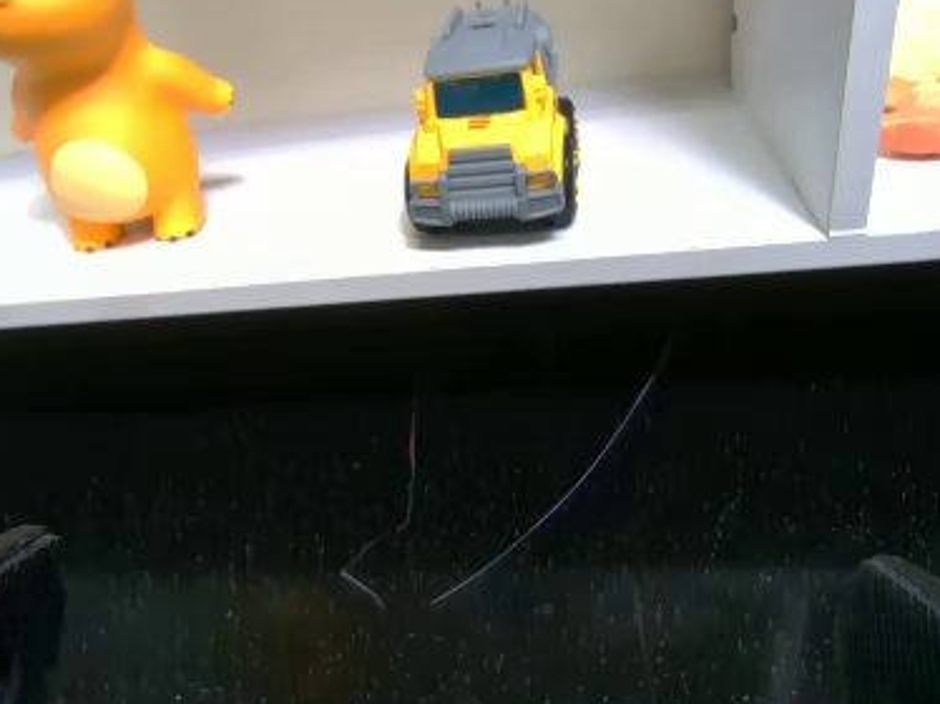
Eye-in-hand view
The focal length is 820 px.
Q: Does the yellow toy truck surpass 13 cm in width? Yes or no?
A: No.
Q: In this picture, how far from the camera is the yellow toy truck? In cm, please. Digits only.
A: 28.3
